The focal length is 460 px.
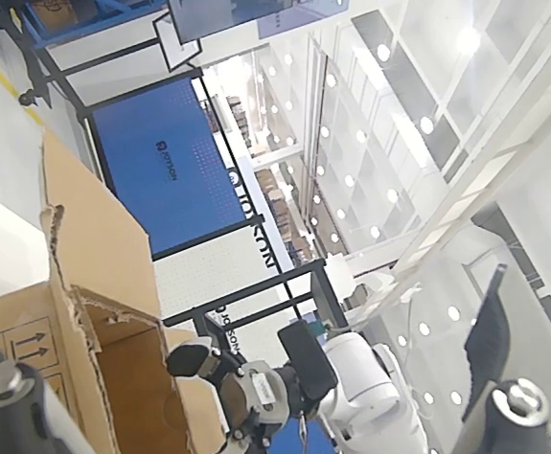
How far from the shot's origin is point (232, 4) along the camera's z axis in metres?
3.124

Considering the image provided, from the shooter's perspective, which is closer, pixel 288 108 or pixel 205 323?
pixel 205 323

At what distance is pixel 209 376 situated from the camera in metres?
0.482

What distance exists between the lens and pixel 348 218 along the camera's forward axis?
21.112 feet

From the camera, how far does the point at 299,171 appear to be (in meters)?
6.184

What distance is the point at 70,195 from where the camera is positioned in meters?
0.367

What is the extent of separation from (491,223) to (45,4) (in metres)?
5.687

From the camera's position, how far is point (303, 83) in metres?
5.693

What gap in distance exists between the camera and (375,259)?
6329mm

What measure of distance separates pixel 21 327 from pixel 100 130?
3996mm

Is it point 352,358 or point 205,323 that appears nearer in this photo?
point 352,358

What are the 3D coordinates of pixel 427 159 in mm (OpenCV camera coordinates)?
(1917, -847, 5816)

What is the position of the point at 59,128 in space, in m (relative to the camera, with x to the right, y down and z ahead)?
(-1.541, -0.702, 3.279)

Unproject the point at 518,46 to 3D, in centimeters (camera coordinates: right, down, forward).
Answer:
(246.7, -183.1, 467.0)

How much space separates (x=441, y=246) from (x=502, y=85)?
2.389 meters

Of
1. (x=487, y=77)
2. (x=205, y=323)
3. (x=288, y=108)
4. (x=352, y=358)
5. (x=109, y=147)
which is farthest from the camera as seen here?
(x=288, y=108)

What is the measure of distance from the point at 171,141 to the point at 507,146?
12.729 ft

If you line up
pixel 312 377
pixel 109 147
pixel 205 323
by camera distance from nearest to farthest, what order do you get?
1. pixel 312 377
2. pixel 205 323
3. pixel 109 147

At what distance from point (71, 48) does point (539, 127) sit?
489.8cm

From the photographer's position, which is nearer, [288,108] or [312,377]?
[312,377]

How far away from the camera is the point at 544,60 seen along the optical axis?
14.694 ft

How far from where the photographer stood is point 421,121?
5654mm

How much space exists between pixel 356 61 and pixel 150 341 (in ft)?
18.106
